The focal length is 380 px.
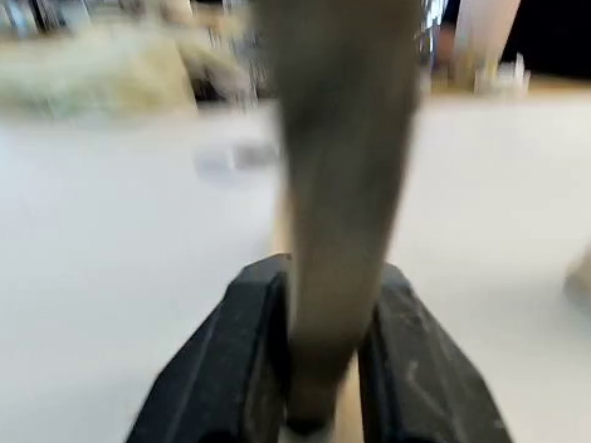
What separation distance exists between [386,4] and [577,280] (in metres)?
0.17

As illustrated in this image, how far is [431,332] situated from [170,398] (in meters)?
0.04

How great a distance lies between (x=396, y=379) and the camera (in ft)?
0.18

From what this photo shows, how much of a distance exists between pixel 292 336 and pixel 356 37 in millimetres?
46

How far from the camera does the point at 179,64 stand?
382mm

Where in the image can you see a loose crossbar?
(337, 149)

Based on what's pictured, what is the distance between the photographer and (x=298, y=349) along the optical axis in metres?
0.07

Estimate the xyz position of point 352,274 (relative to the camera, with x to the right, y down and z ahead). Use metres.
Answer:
(0.008, 0.008, 0.055)

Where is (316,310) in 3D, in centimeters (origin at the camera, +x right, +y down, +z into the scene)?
(0.3, 1.4, 5.9)

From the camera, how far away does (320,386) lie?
0.07m

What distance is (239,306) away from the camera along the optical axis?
69mm

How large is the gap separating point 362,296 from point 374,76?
32mm

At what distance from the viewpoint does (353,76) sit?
42 mm

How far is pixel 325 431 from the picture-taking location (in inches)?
3.48

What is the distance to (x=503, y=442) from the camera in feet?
0.17
